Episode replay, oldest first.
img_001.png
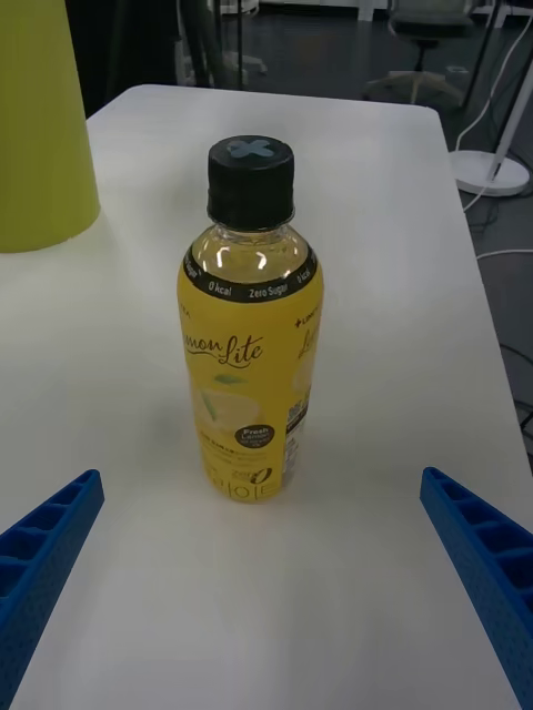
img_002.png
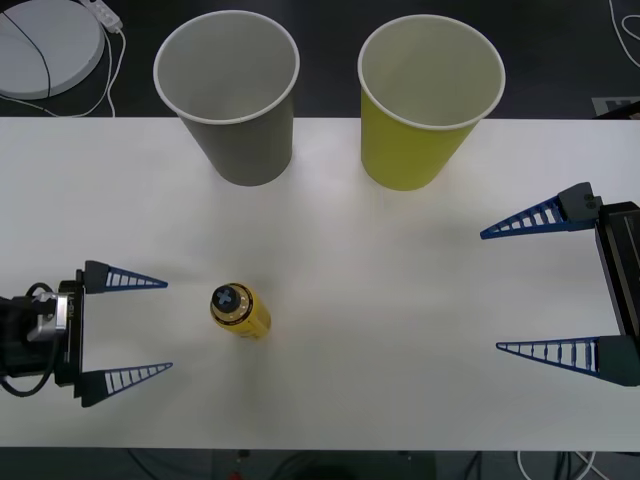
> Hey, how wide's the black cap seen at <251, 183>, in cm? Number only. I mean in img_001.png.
2.9
